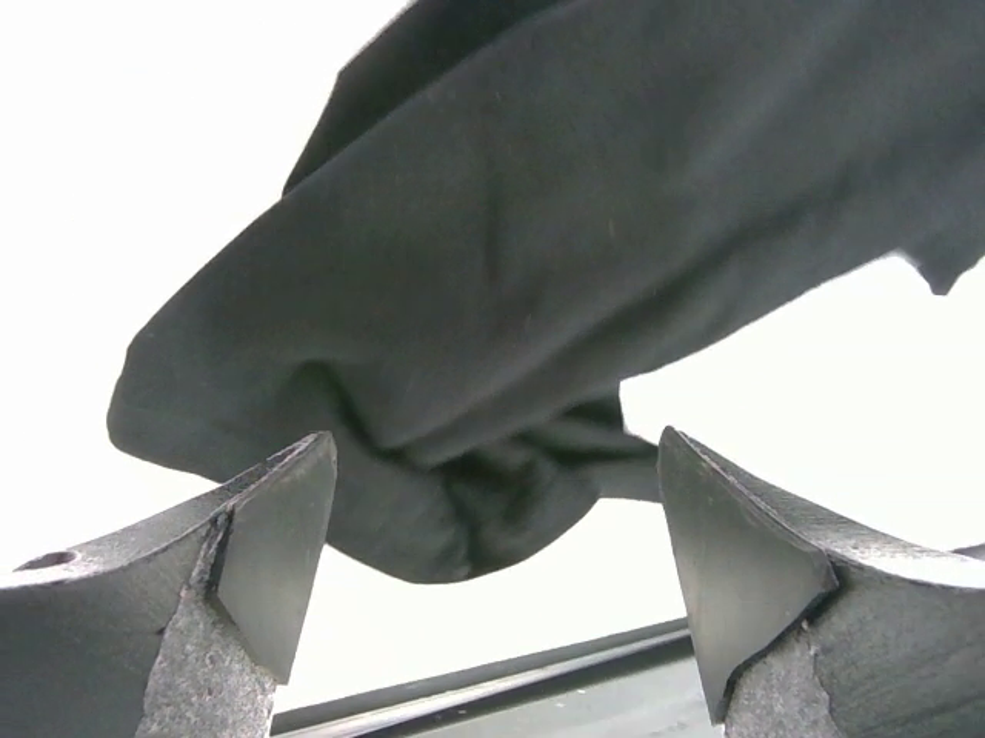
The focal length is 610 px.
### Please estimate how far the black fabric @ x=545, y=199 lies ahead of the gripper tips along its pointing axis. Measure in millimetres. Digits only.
101

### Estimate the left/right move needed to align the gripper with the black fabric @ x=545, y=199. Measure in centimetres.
right by 1.7

